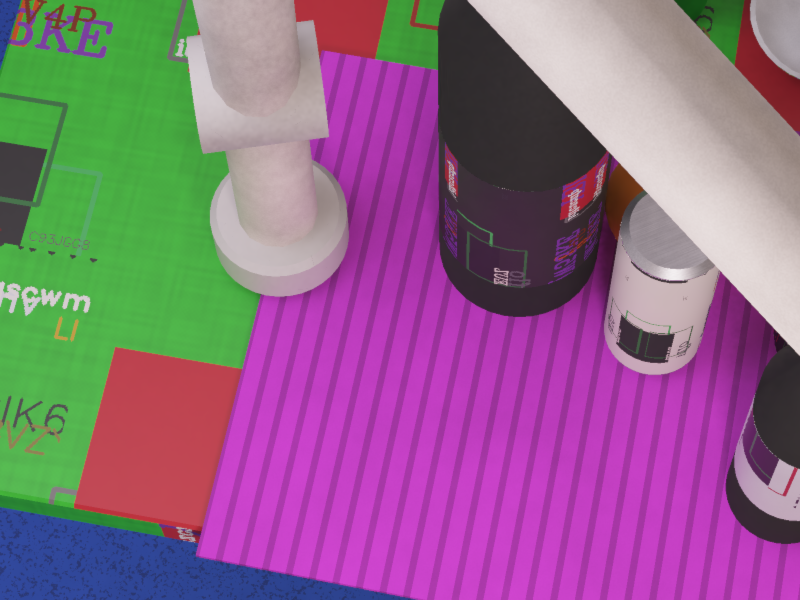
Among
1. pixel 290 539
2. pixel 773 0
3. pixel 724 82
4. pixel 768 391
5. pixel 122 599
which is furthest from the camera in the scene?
pixel 122 599

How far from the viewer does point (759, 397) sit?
3.456ft

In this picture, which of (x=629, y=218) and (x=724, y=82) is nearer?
(x=724, y=82)

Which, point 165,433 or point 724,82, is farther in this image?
point 165,433

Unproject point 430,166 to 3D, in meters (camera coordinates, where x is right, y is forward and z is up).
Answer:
(0.017, 1.260, 0.075)

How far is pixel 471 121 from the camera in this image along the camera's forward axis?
3.400 feet

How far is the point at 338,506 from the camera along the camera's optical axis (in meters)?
1.181

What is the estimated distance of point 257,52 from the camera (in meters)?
0.978

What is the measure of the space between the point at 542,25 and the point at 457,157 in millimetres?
443

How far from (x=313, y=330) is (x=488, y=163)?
19.9cm

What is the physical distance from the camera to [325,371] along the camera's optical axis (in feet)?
3.976

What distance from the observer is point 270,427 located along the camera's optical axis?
119.9 cm

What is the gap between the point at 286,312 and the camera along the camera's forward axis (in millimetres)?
1226

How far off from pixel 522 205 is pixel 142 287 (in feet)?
0.823

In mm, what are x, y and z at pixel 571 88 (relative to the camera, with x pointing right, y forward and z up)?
(50, 649, 61)

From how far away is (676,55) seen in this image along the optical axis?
2.103 ft

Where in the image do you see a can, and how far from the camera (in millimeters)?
(657,292), 1104 millimeters

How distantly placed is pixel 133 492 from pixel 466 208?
239 millimetres
